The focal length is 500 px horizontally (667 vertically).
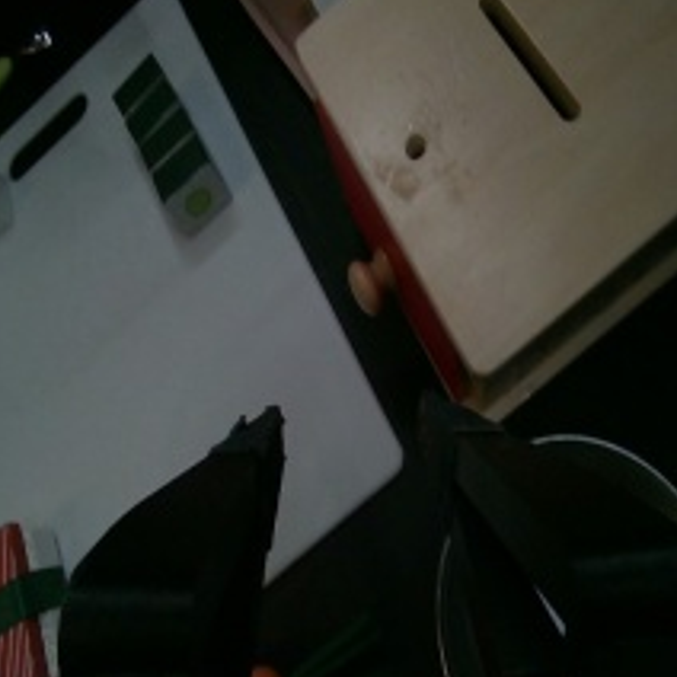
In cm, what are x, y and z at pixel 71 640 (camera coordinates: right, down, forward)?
(-3.7, 3.2, 6.8)

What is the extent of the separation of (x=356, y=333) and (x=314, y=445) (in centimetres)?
5.4

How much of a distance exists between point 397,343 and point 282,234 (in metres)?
0.091

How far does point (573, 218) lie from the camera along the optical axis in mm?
180

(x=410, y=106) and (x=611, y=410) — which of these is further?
(x=611, y=410)

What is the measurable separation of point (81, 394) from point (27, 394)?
44 mm

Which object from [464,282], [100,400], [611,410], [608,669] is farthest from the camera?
[100,400]

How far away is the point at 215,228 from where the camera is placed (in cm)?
33.0

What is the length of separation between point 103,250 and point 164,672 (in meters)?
0.321

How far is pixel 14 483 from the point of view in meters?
0.318

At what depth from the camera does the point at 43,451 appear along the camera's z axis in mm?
319

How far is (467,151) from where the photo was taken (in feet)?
0.639

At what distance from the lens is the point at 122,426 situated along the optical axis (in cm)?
31.0

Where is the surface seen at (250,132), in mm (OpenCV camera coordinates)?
(-60, -105, 343)

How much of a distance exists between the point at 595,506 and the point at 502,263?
0.109 m

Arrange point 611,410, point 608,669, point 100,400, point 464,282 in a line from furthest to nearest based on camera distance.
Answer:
point 100,400 → point 611,410 → point 464,282 → point 608,669

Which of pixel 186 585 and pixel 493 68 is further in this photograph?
pixel 493 68

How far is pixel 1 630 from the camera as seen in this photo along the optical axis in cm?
26.4

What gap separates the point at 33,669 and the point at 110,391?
4.88 inches

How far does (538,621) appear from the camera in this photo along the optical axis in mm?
106

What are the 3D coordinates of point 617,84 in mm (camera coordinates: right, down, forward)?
(103, -70, 187)

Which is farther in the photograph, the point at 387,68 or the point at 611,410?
the point at 611,410

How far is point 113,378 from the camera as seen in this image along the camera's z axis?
0.320 metres
